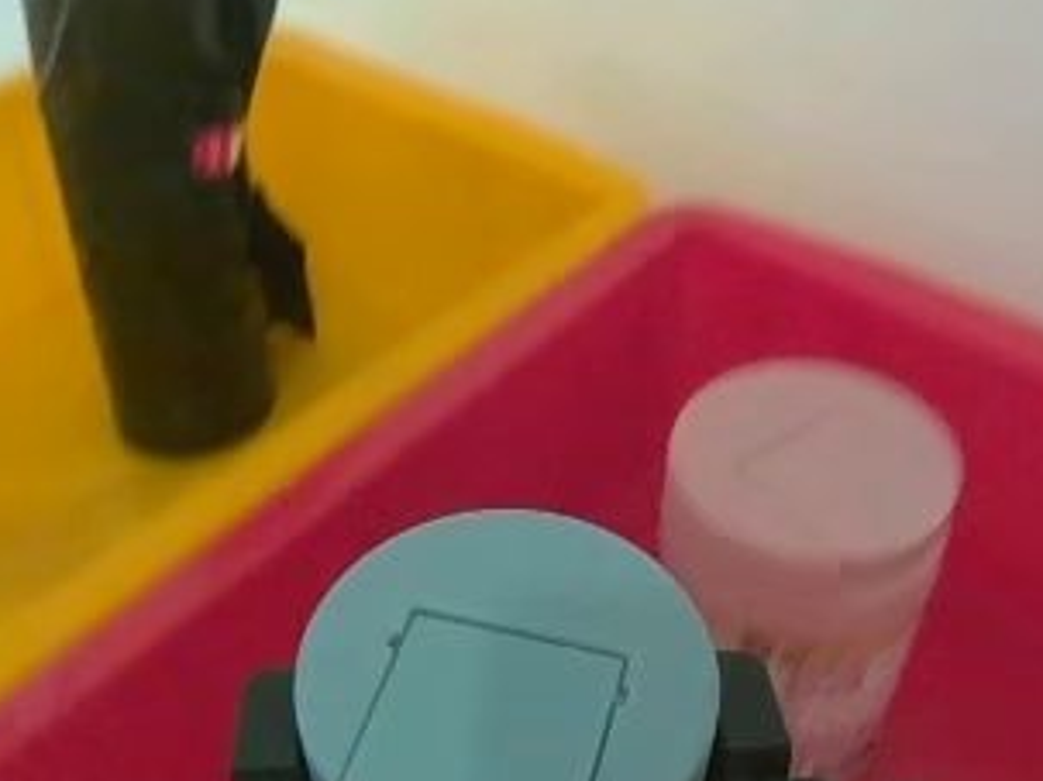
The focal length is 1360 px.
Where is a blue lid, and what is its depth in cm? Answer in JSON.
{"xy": [504, 682], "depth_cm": 15.0}
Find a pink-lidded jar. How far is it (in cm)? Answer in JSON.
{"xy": [810, 497], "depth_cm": 22.5}
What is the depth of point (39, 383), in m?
0.374
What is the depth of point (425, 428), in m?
0.260
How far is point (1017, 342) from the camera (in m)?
0.278
